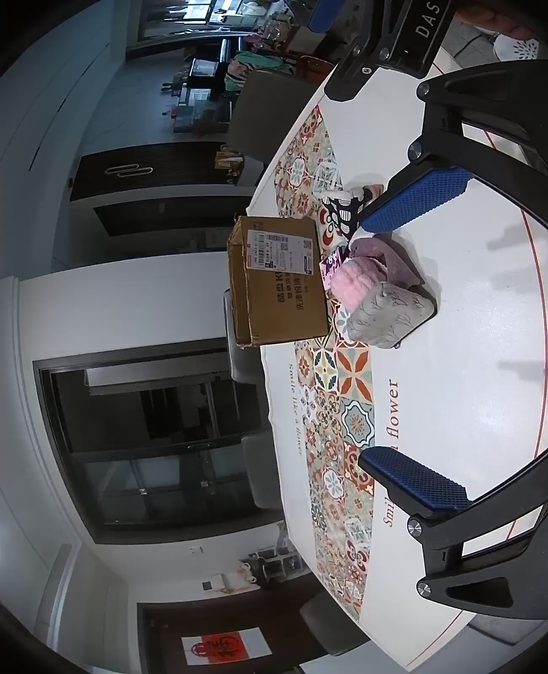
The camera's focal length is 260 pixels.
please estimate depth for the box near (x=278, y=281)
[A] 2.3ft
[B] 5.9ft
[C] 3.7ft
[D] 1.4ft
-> D
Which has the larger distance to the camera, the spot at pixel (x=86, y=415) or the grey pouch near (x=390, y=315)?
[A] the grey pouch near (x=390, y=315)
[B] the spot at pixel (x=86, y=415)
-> B
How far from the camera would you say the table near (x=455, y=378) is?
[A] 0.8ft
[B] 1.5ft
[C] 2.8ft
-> A
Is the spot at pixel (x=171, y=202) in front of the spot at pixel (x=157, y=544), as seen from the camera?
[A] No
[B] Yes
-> A
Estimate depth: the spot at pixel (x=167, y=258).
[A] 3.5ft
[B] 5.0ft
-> B
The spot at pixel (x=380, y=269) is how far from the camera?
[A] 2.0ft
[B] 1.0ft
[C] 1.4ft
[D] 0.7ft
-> B
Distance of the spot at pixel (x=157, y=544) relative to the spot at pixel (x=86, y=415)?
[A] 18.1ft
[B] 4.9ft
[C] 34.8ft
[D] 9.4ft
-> B
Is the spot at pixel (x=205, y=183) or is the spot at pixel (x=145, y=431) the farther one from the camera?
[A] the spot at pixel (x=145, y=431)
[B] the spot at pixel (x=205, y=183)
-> A
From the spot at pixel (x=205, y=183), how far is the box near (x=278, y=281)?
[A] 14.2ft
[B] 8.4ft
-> B
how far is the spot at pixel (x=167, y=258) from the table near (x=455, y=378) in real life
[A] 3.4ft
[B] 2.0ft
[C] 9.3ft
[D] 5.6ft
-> D
